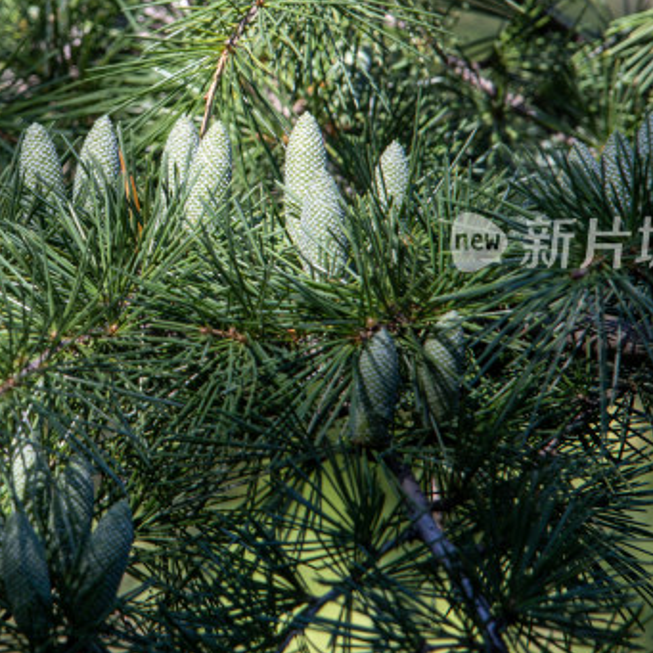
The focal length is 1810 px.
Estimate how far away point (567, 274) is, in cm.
75.6
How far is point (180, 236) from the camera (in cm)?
80.9
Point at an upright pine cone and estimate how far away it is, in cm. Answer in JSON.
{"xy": [102, 567], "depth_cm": 71.7}
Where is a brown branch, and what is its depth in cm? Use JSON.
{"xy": [466, 588], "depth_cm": 75.6}
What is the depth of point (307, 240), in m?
0.794
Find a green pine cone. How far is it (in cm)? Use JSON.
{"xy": [25, 577], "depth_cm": 70.7}
